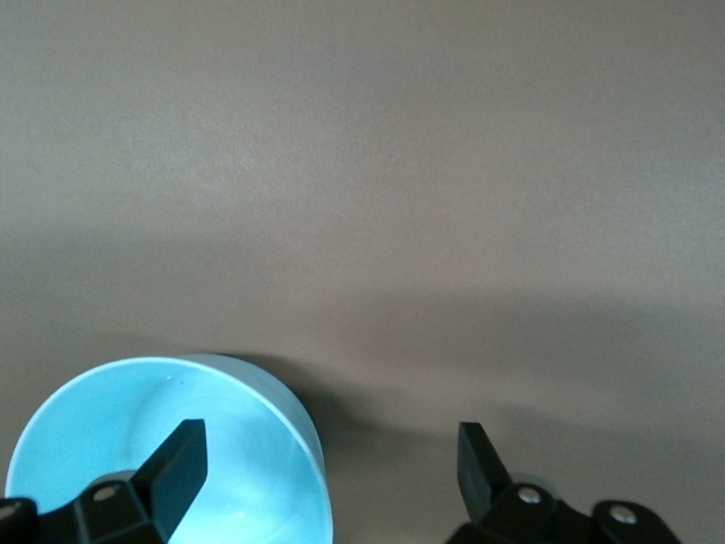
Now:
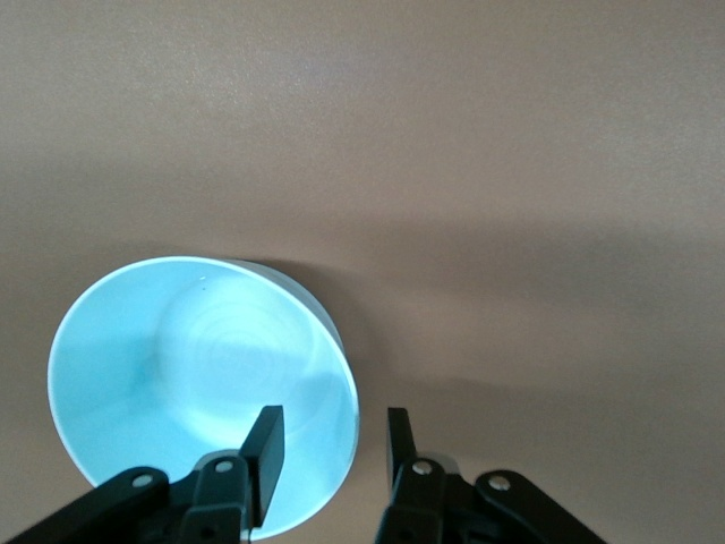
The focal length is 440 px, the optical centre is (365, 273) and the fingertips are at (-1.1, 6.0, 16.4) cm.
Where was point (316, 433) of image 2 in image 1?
[292, 539]
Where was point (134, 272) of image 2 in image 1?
[102, 374]
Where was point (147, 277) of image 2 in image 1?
[117, 378]
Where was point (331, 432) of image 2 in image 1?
[309, 536]
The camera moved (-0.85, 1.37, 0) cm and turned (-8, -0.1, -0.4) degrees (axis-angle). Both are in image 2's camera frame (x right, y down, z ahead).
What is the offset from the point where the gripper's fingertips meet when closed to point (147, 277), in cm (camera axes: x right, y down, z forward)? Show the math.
Match in image 1: (117, 378)
Lens distortion: small
With the camera's turn undone = (117, 378) rotated by (8, 0.1, 0.4) degrees = (123, 313)
Shift in y = 313 - 277 = 36 px
Pixels from centre = 313 - 273 = 40 px
Depth = (focal length × move down - pixels from centre × move ahead) / shift = (440 × 1.37 - 40 × 0) / 36 = (602.8 - 0) / 36 = 602.8 / 36 = 16.7 cm
Right of the camera = (x - centre x) × depth / focal length = (147 - 365) × 16.7 / 440 = -8.3 cm
Down from the camera = (y - centre y) × depth / focal length = (277 - 273) × 16.7 / 440 = 0.2 cm
Offset = (right, down, depth) - fingertips = (-8.3, 0.2, 16.7) - (-1.1, 6.0, 16.4) = (-7.2, -5.8, 0.3) cm
Is that point where the fingertips would close? no
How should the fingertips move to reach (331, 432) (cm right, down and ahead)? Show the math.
Match in image 1: (309, 536)
Lens distortion: small, but the shift is too small to rely on once the turn is undone
Depth ≈ 18.4 cm
Right of the camera = (x - centre x) × depth / focal length = (331 - 365) × 18.4 / 440 = -1.4 cm
Down from the camera = (y - centre y) × depth / focal length = (432 - 273) × 18.4 / 440 = 6.6 cm
Offset = (right, down, depth) - fingertips = (-1.4, 6.6, 18.4) - (-1.1, 6.0, 16.4) = (-0.3, 0.6, 2.0) cm
Is that point where the fingertips would close? no
